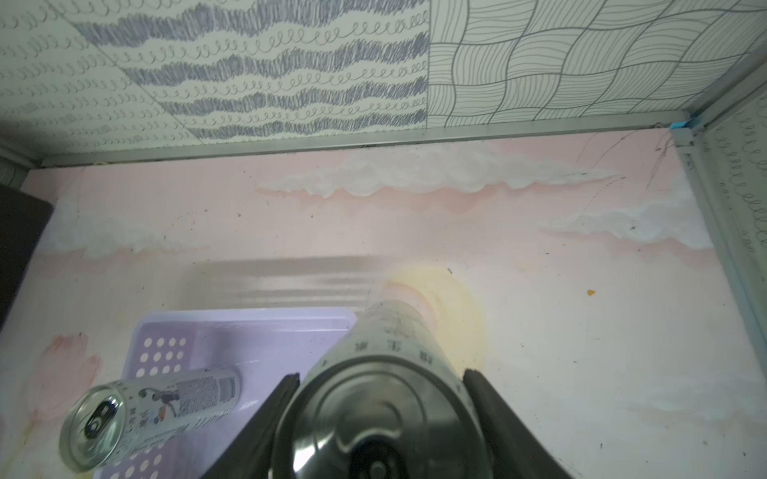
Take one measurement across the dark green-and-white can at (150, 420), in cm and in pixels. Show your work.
True span ≈ 5.7 cm
Edge pixels: (137, 379), (159, 444)
Apparent span = √((159 − 137)² + (444 − 379)²) = 69 px
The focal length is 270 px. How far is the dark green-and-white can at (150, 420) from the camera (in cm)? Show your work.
Depth = focal length × true span / apparent span = 270 × 5.7 / 69 = 22.3 cm
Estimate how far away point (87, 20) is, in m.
0.310
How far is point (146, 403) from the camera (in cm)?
22.3
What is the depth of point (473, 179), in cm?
39.2
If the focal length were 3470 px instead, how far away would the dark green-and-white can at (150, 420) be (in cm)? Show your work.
Depth = focal length × true span / apparent span = 3470 × 5.7 / 69 = 286.7 cm
